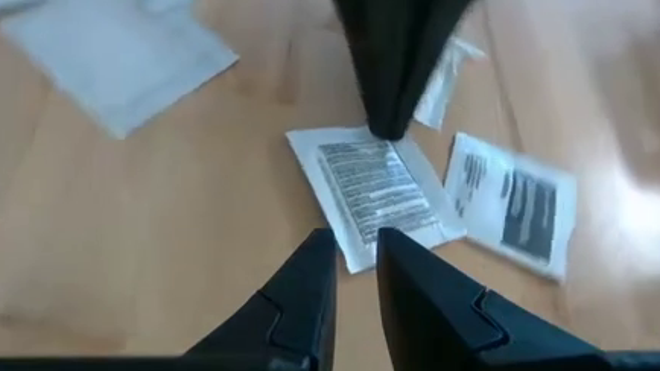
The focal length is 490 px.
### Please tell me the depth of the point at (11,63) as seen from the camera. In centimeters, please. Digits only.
16.7

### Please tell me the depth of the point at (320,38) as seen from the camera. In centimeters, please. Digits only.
21.8

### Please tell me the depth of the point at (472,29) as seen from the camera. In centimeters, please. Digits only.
25.4

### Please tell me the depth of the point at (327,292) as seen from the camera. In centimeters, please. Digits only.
7.6

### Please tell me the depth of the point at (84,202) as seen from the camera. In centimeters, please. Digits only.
15.1

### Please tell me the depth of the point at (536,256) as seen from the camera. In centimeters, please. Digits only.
19.2

